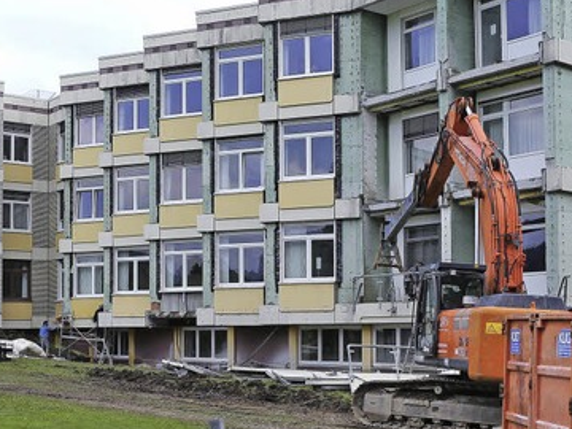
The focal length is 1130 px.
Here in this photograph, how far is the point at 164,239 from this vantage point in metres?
40.4

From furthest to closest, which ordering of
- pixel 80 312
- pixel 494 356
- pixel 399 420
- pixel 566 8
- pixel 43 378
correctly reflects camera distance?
1. pixel 80 312
2. pixel 43 378
3. pixel 566 8
4. pixel 399 420
5. pixel 494 356

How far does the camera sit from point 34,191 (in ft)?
169

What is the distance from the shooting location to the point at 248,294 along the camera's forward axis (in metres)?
36.3

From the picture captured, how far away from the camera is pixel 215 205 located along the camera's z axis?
37.6m

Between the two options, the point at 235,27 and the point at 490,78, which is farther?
the point at 235,27

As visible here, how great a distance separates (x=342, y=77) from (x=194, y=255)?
9237 millimetres

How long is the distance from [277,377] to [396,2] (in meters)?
11.5

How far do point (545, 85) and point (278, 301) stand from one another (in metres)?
11.6

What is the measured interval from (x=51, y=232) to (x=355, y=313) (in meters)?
22.6

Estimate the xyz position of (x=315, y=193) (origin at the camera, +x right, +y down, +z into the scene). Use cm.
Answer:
(90, -66, 3480)

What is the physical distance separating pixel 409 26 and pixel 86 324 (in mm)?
18913

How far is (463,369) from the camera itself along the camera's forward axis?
19382mm

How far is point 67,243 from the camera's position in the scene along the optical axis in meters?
46.5

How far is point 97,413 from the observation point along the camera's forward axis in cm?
2205

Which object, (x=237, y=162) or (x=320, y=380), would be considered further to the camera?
(x=237, y=162)

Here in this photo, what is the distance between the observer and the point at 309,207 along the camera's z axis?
34.9m

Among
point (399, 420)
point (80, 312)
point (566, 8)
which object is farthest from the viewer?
point (80, 312)

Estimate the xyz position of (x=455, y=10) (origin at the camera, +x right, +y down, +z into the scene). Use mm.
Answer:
(4582, -5544, 30934)

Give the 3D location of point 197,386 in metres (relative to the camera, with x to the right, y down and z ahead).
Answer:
(-2.35, 4.60, 30.16)

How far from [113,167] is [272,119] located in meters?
10.3

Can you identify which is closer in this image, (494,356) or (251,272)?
(494,356)

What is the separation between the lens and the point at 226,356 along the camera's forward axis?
3868 cm
